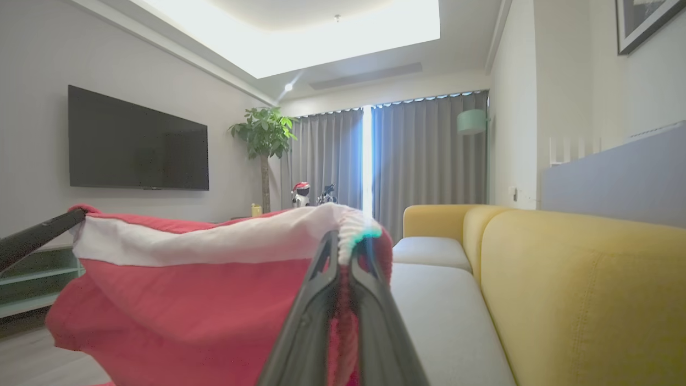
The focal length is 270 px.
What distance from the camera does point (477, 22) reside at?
8.969 ft

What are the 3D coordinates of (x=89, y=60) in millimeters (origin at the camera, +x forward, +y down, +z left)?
(2138, -1058, 2016)

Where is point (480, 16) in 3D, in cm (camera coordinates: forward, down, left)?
(264.8, -166.8, -129.4)

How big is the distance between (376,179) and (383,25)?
186.2cm

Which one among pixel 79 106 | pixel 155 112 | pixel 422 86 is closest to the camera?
pixel 79 106

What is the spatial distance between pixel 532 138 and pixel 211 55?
3273mm

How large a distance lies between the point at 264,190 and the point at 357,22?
90.48 inches

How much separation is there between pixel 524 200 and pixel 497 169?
1.10 metres

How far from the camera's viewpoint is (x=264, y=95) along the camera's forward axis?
4169 mm

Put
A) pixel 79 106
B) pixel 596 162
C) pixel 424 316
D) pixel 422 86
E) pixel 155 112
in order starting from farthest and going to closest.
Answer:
1. pixel 422 86
2. pixel 155 112
3. pixel 79 106
4. pixel 596 162
5. pixel 424 316

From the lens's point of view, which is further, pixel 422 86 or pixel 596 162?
pixel 422 86

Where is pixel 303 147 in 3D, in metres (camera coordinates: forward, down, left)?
(4.406, -0.728, 0.639)

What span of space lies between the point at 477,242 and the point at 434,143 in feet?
7.88

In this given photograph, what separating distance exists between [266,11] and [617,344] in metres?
3.17

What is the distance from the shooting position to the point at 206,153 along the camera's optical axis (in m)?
3.06

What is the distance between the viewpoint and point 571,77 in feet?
4.99

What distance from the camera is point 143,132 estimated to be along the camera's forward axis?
2.45 metres

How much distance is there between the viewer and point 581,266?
1.373ft

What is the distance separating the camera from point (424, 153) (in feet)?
12.26

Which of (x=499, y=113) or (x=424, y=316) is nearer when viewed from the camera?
(x=424, y=316)

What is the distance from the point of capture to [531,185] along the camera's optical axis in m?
1.66

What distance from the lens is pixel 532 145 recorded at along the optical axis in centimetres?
165.0

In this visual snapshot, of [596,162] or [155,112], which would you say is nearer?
[596,162]
